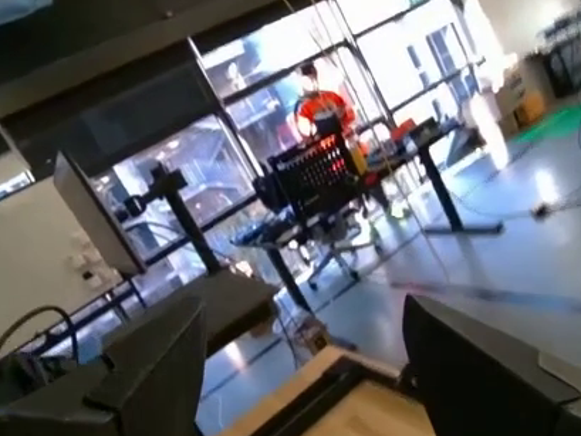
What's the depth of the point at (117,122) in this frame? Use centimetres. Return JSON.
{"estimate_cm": 342.6}
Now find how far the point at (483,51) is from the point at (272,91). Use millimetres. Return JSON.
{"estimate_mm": 2167}
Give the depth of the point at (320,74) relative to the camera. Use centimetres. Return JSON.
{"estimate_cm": 398.7}
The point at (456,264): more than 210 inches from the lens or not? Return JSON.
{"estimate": false}
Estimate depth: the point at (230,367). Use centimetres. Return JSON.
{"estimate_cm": 314.1}
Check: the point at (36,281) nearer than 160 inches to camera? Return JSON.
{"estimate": true}
